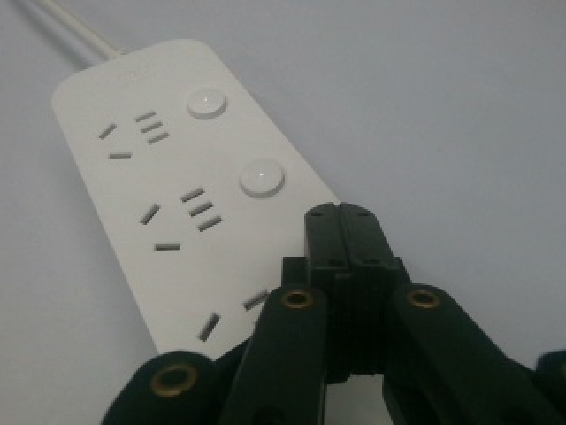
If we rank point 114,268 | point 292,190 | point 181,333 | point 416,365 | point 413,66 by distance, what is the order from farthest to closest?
point 413,66 > point 114,268 > point 292,190 > point 181,333 > point 416,365

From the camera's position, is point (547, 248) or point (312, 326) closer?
point (312, 326)

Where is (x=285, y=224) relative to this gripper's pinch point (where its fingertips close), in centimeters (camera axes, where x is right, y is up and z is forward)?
(-1.1, 0.3, 0.6)

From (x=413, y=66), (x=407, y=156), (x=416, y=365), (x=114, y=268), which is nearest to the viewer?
(x=416, y=365)

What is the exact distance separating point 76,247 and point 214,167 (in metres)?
0.066

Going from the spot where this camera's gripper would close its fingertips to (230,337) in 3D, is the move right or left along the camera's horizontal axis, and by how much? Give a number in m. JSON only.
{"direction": "left", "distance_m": 0.025}

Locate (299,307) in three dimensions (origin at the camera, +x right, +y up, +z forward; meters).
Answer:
(0.003, -0.017, 0.069)

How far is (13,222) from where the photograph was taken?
0.512 ft

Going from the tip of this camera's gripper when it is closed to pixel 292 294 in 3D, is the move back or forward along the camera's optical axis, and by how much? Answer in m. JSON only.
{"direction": "back", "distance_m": 0.040}

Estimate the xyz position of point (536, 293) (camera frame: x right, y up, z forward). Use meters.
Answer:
(0.093, -0.030, 0.137)

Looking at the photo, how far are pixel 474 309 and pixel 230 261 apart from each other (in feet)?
0.291

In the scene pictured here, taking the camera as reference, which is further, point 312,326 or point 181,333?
point 181,333

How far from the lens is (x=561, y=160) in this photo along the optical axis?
0.170m

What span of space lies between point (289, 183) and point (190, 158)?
35mm

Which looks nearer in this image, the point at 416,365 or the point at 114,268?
the point at 416,365

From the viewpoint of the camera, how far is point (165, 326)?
0.336 ft

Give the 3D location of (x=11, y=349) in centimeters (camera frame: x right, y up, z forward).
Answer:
(-9.0, -4.6, 13.0)

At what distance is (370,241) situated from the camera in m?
0.081

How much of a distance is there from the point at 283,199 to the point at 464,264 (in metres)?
0.075

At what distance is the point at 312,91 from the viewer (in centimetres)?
19.5

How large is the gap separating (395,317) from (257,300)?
0.046 metres

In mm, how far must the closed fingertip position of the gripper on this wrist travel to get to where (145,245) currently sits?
53

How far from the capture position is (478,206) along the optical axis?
0.516 feet

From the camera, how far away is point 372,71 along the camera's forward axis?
0.203 metres

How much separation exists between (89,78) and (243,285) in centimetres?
10.9

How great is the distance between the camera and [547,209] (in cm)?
15.6

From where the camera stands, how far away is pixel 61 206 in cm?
16.0
